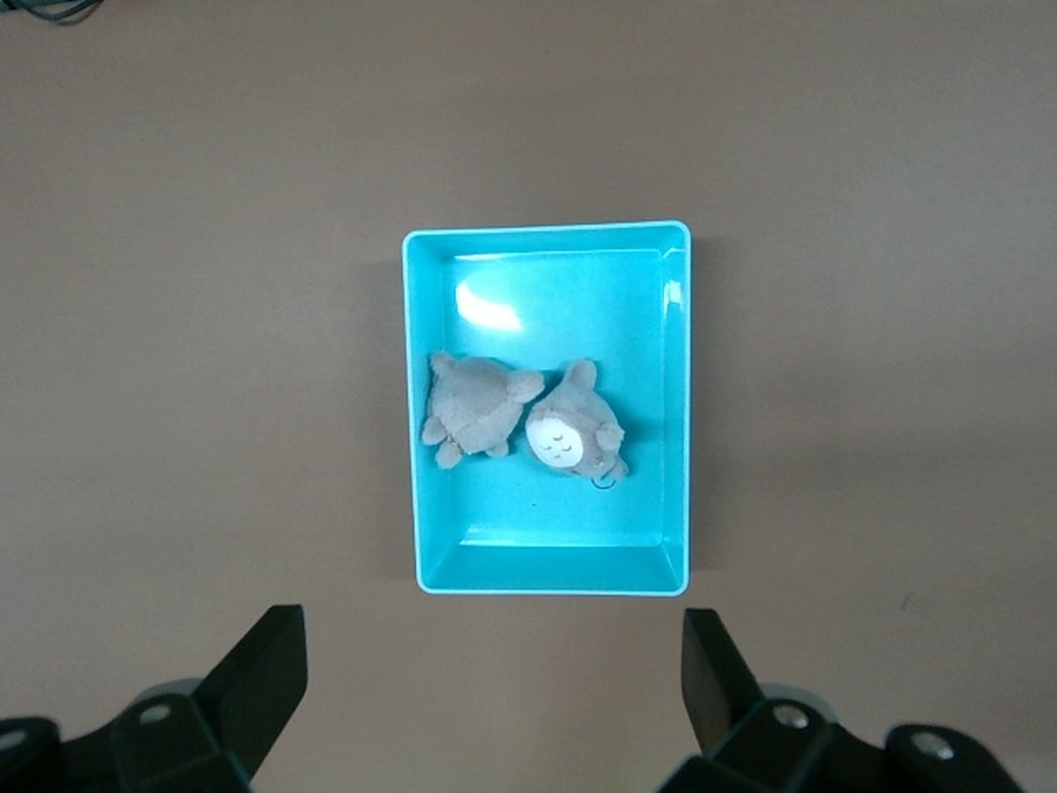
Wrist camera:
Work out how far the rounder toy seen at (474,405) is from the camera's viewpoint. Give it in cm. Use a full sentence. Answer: Measured from the camera, the rounder toy seen at (474,405) is 58.5 centimeters away.
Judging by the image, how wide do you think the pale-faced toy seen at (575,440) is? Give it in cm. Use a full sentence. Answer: Measured across, the pale-faced toy seen at (575,440) comes to 8.3 centimeters.
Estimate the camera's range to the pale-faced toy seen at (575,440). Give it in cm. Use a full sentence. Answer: The distance between the camera and the pale-faced toy seen at (575,440) comes out to 57.7 centimeters.
